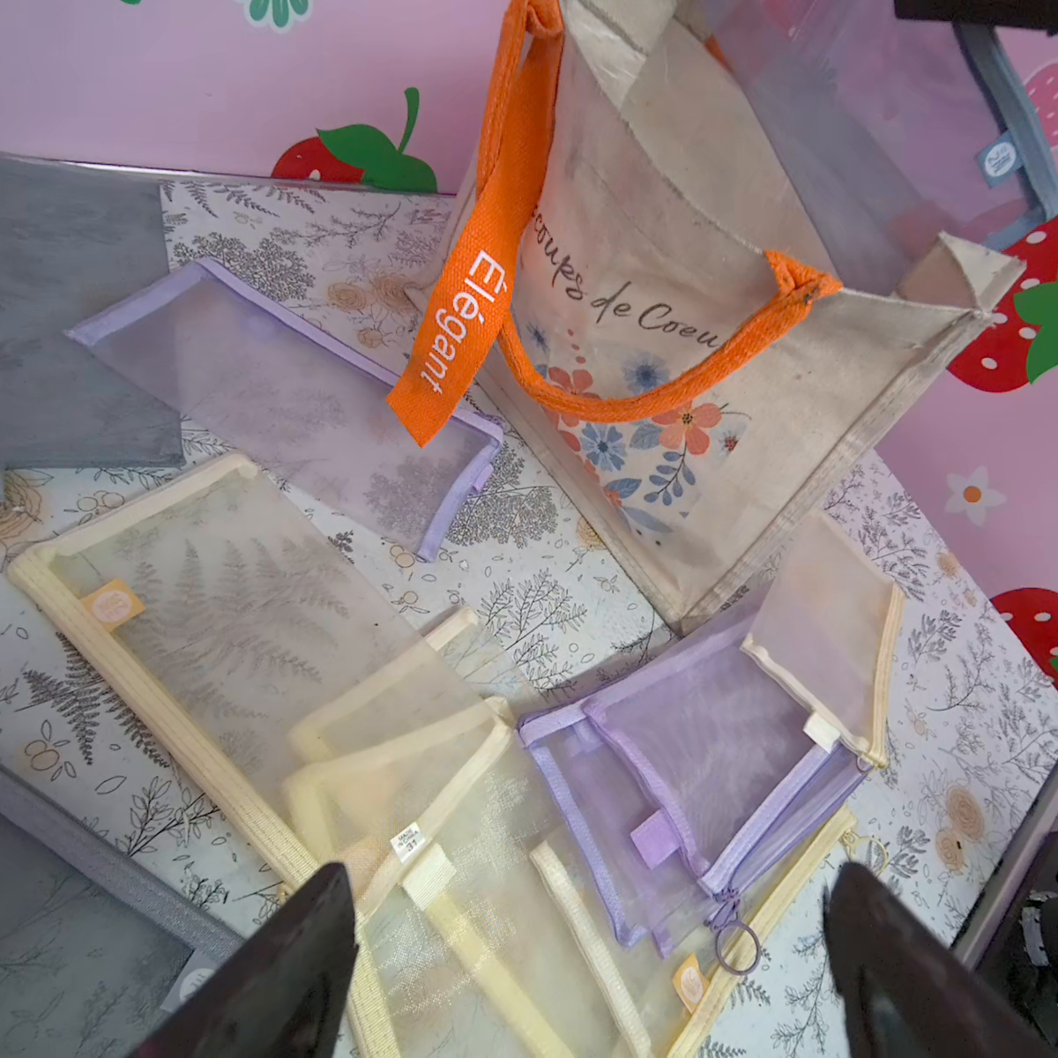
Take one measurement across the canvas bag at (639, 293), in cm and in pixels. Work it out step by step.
Real size ≈ 24.7 cm
Opposite edges: (474, 171), (859, 456)
Size in pixels = √((859 − 474)² + (456 − 171)²) = 479 px
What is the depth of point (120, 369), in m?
0.343
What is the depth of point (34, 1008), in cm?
21.9
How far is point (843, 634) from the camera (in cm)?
47.1
